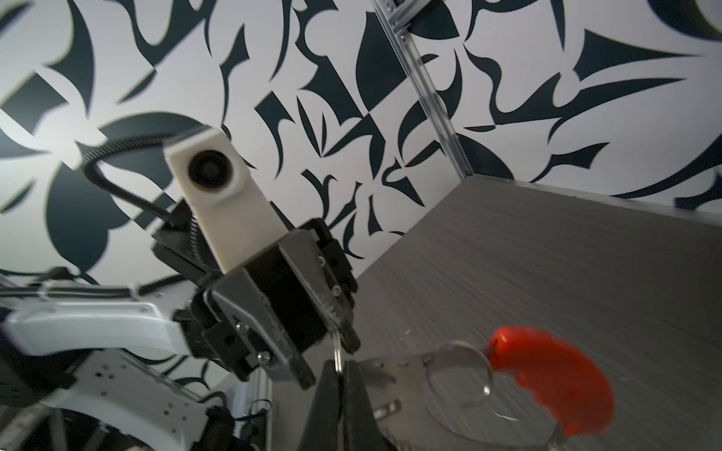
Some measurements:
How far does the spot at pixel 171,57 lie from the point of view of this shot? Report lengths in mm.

I'd say 518mm.

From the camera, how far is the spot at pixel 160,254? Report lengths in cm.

Approximately 22.6cm.

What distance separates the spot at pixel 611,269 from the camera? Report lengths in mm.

Approximately 337mm.

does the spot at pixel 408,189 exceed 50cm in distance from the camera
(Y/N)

Y.

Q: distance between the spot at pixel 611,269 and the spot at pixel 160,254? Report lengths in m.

Best guess: 0.535m.

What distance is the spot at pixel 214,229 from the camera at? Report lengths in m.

Roughly 0.155m from the viewpoint.

